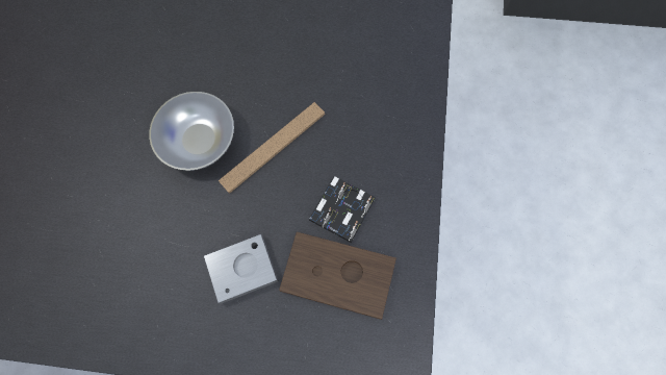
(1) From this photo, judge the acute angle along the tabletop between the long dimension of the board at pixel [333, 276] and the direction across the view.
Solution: Approx. 15 degrees
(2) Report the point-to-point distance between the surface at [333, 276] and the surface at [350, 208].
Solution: Approx. 12.9 cm
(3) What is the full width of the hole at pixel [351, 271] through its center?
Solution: Approx. 3.9 cm
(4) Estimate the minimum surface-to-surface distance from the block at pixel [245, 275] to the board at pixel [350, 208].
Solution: Approx. 9.0 cm
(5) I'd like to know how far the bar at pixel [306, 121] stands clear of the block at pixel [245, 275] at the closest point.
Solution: Approx. 10.2 cm
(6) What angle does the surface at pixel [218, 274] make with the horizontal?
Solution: Approx. 0 degrees
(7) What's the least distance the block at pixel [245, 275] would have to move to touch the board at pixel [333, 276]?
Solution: Approx. 0.8 cm
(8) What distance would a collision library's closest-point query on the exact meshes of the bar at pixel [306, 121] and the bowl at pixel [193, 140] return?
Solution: Approx. 3.1 cm
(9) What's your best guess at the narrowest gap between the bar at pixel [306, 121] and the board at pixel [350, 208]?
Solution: Approx. 11.0 cm
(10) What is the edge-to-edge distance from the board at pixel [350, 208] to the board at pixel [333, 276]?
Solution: Approx. 0.9 cm
